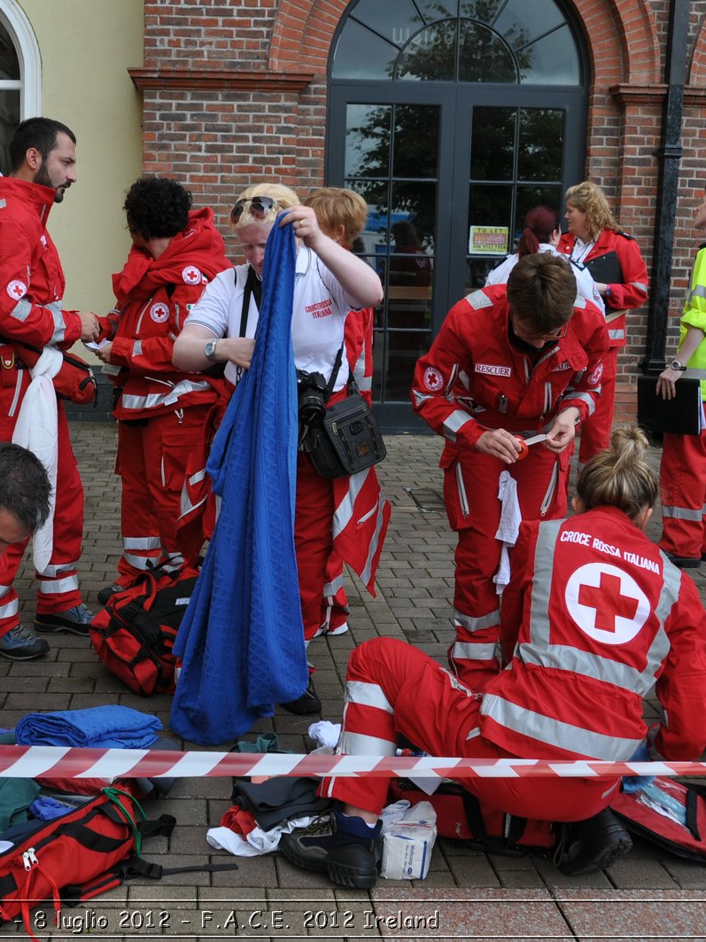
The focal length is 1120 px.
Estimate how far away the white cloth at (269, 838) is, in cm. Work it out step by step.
Opposite edges: (206, 835), (316, 821)
Physical size ≈ 32.4 cm
Size in pixels = √((316 − 206)² + (835 − 821)²) = 111 px
Depth = focal length × physical size / size in pixels = 1120 × 32.4 / 111 = 326.9 cm
